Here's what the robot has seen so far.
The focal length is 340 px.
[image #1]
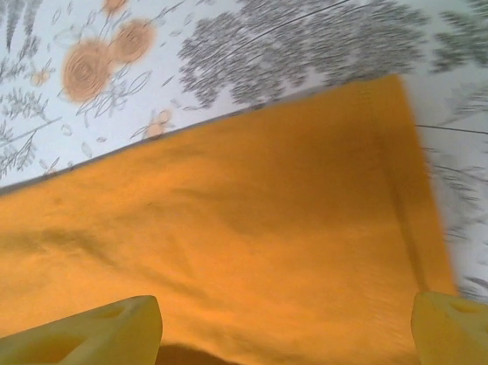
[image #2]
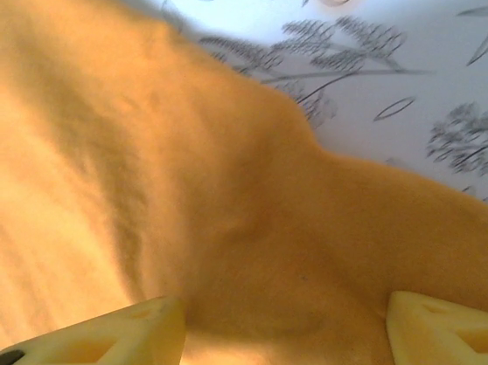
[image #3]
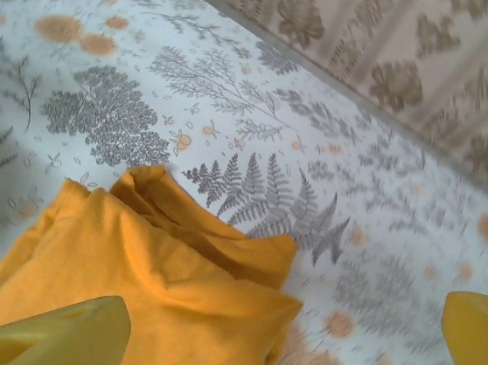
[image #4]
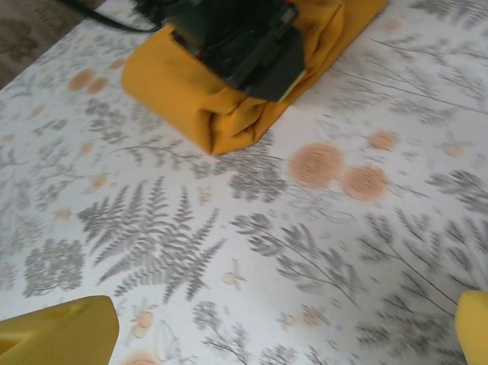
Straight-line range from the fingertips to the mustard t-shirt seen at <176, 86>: 9.4 inches.
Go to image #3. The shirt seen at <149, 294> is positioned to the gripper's left.
